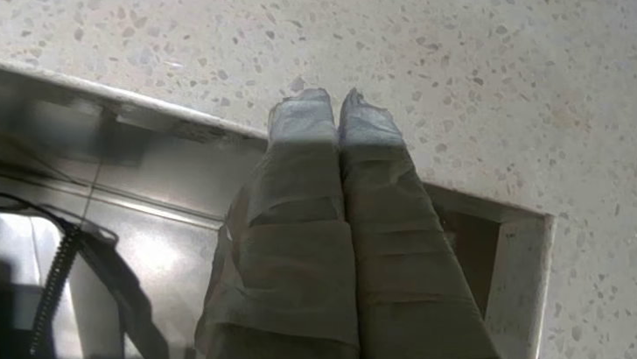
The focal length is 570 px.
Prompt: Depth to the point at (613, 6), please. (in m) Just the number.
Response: 0.256

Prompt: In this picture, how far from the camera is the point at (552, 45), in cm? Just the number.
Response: 24.6

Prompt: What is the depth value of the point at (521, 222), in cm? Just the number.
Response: 24.6

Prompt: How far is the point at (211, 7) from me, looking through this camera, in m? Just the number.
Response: 0.215

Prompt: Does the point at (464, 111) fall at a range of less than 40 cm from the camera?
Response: Yes.

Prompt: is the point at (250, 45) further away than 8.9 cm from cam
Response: Yes.

